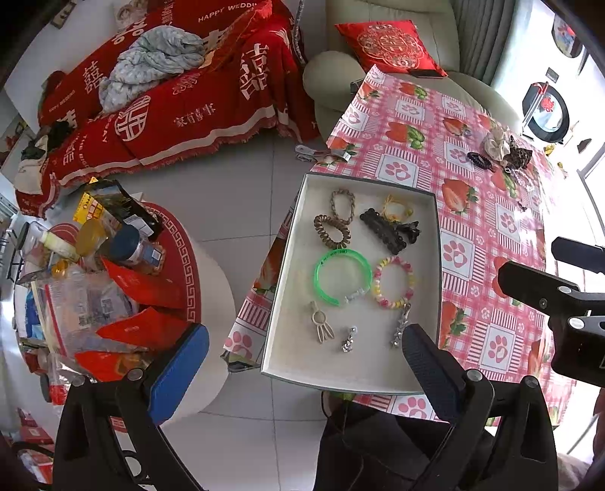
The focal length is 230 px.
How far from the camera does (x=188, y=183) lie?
3.560 feet

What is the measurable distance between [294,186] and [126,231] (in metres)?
0.747

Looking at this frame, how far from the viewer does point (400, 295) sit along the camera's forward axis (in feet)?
0.971

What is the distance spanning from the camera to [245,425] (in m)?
0.708

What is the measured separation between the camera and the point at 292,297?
30.8 cm

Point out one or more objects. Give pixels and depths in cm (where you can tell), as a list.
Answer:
- tiled floor (235, 196): 103.0 cm
- crumpled grey blanket (151, 64)
- small round side table (197, 272): 55.3 cm
- sofa (182, 98): 78.0 cm
- tray (434, 242): 30.3 cm

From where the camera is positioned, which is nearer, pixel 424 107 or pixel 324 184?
pixel 324 184

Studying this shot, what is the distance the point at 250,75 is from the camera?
0.710 meters

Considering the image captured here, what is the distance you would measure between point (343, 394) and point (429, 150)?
465mm

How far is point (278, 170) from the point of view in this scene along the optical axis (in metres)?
1.060

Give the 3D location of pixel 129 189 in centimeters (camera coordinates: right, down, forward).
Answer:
(-111.0, -43.6, 111.7)

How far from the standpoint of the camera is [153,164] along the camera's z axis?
1.049 meters

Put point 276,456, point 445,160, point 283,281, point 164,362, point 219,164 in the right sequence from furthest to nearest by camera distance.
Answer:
point 219,164 → point 276,456 → point 445,160 → point 283,281 → point 164,362

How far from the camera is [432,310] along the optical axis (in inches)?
10.78

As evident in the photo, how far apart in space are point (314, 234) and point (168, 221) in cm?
51.8

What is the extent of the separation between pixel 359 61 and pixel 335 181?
859 mm

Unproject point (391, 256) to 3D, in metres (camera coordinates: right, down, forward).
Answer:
(0.121, -0.003, 0.310)

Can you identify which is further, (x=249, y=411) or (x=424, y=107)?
(x=249, y=411)
